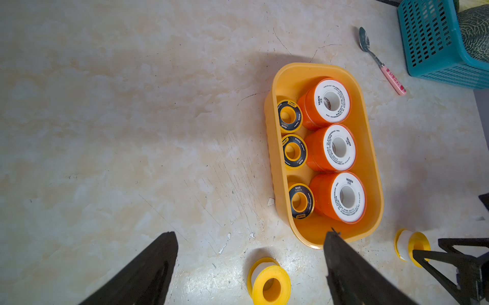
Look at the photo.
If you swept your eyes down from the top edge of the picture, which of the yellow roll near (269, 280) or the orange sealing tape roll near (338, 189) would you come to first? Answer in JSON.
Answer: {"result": "the orange sealing tape roll"}
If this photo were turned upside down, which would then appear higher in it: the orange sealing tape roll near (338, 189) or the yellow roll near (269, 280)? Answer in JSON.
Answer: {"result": "the yellow roll"}
